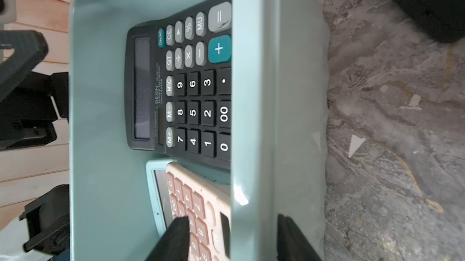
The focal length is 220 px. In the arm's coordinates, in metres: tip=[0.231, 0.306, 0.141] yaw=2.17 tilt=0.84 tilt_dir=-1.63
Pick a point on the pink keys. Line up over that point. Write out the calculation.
Pink keys: pixel (201, 225)
Spot straight below the gripper: (334, 167)
Error right in the picture ≈ -0.067 m
Error up in the picture ≈ -0.036 m
Picture right, in the arm's axes = (cos(yaw), sin(yaw)) = (cos(2.17), sin(2.17)) = (-0.564, 0.826)
Picture up, in the arm's axes = (-sin(yaw), cos(yaw)) = (-0.826, -0.564)
Move = error right × picture right + error up × picture up = -0.067 × (-0.564, 0.826) + (-0.036) × (-0.826, -0.564) = (0.068, -0.035) m
Target = tip + move = (0.231, 0.306) + (0.068, -0.035) = (0.299, 0.271) m
Length of the move = √(0.068² + (-0.035)²) = 0.076 m
Lined up to begin with (within 0.02 m)? 0.076 ≥ 0.02, so no
